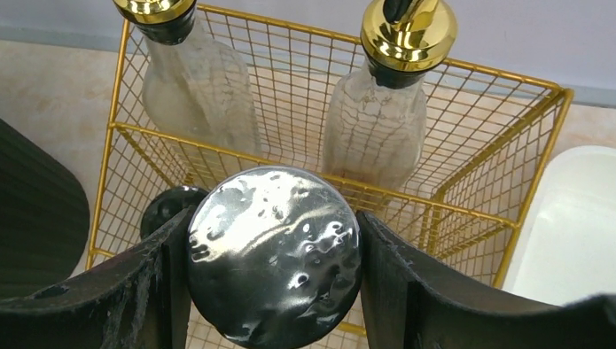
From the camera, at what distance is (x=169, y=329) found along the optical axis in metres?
0.096

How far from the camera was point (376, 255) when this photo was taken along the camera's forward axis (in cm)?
10.8

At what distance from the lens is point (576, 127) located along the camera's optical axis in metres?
0.462

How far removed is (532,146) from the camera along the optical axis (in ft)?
1.479

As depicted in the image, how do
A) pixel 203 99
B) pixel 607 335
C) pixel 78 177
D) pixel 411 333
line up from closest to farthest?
pixel 607 335
pixel 411 333
pixel 203 99
pixel 78 177

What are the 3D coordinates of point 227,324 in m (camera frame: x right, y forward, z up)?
(-0.024, 0.111, -0.044)

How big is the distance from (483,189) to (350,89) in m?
0.304

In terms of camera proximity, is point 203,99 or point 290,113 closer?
point 203,99

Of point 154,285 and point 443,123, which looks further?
point 443,123

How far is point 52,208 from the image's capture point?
34.3 cm

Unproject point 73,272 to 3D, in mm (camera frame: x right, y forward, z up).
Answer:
(-252, 399, -105)

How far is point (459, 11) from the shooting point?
16.22 inches

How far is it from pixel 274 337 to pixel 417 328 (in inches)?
2.04

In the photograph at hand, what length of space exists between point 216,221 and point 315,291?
36 millimetres

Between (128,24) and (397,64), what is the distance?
0.171 m

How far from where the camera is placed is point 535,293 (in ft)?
1.302

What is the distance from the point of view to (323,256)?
0.115m

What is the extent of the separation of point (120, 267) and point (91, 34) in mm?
537

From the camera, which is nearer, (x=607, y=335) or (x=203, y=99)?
(x=607, y=335)

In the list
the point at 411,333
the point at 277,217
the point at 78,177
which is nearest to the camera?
the point at 411,333

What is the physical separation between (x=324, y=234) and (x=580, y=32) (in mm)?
450

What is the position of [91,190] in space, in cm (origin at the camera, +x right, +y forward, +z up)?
(-25.0, 42.8, -1.9)

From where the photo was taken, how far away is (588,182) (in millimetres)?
401
